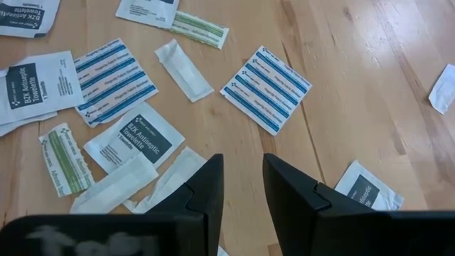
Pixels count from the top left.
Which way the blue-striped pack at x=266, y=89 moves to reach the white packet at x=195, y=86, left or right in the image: left.
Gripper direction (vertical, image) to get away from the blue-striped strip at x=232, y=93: down.
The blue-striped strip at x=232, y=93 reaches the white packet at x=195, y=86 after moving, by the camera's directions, 3.2 centimeters left, 0.6 centimeters up and 0.3 centimeters back.
